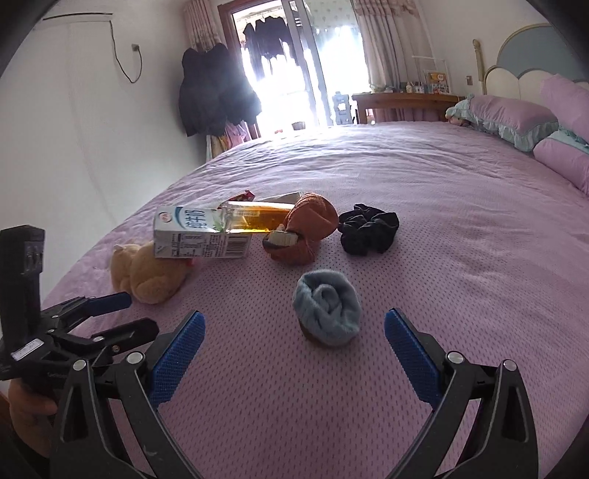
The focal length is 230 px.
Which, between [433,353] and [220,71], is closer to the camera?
[433,353]

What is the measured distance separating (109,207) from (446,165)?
172.2 centimetres

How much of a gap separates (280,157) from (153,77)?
5.881 feet

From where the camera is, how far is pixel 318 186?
1.325 ft

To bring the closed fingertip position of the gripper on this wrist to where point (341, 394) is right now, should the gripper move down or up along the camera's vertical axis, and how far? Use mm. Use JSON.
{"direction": "down", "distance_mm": 56}

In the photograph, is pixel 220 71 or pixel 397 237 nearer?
pixel 397 237

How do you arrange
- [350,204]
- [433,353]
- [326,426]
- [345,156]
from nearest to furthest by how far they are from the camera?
[433,353]
[326,426]
[350,204]
[345,156]

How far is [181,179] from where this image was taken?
0.817 m

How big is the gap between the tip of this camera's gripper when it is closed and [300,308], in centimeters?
1.4

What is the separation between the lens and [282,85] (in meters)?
2.215

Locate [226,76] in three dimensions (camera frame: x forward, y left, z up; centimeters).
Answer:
(165.3, 65.1, 165.0)

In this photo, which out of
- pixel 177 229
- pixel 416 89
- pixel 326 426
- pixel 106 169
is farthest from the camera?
pixel 416 89

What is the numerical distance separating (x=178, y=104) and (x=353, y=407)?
2.358 metres

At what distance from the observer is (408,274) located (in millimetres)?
190

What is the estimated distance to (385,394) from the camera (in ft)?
0.366

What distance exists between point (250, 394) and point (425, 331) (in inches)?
5.22

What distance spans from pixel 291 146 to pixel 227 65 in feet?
5.547

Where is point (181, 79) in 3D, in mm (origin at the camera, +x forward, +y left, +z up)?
(1615, 1143, 1705)

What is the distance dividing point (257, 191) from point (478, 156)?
2.087 ft

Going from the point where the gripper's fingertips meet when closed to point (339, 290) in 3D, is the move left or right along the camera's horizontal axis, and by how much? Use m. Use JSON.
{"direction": "right", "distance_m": 0.029}

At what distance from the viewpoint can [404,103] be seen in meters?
1.515

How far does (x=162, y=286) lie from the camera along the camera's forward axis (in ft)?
0.692

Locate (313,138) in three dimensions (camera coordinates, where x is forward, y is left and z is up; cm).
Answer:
(93.2, -8.9, 49.0)

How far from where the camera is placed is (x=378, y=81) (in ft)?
5.605

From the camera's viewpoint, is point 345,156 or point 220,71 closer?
point 345,156

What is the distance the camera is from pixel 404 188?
1.114 feet

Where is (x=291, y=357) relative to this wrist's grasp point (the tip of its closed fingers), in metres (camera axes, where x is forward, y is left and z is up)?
(0.020, 0.003, -0.042)
